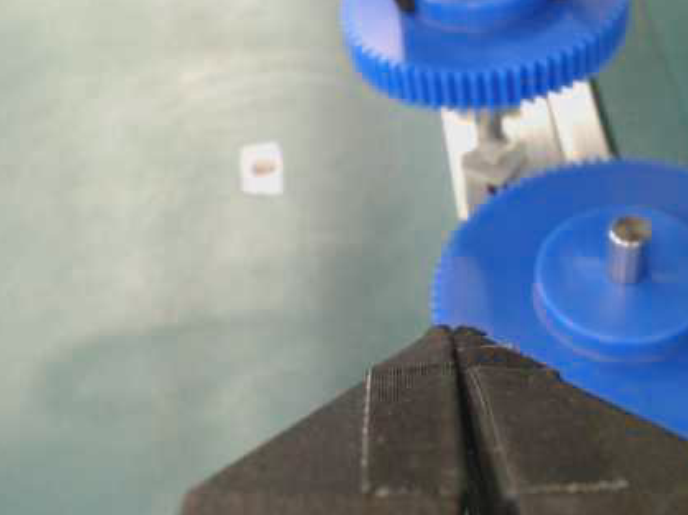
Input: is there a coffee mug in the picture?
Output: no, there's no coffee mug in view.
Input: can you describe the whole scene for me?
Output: a black gripper reaches in from the bottom, with its jaws close together near a blue gear. another blue gear sits further up, and there's a silvery metal rail beneath them. the rest is mostly a plain greenish surface with a small white piece on it.
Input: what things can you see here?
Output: two blue gears, a metal shaft, a silvery metal rail, a small white piece with a brownish mark, and black gripper jaws over a green surface.
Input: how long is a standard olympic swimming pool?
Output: an olympic swimming pool is 50 metres long.
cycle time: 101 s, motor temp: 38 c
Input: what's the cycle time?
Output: 101 seconds
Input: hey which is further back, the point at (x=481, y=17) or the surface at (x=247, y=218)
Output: the surface at (x=247, y=218)
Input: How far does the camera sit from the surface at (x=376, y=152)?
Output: 0.464m
